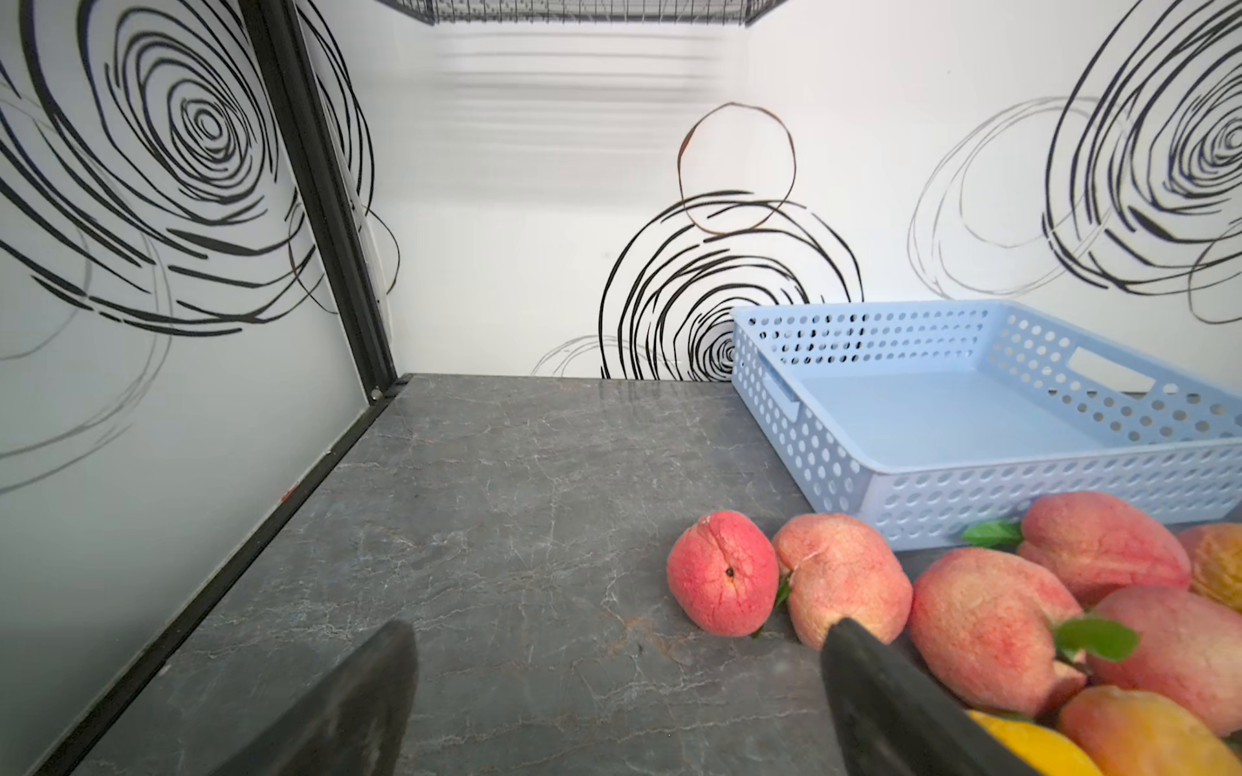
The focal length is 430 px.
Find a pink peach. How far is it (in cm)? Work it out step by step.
Pixel: (722, 580)
Endpoints: (683, 610), (770, 542)
Size in the image = √((770 - 683)² + (610 - 542)²) = 110 px
Physical size ≈ 6.0 cm
Distance = focal length × physical size / size in the image = 430 × 6.0 / 110 = 23.5 cm
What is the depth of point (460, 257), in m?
0.499
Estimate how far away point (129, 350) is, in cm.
28.9
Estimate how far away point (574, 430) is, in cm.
42.7
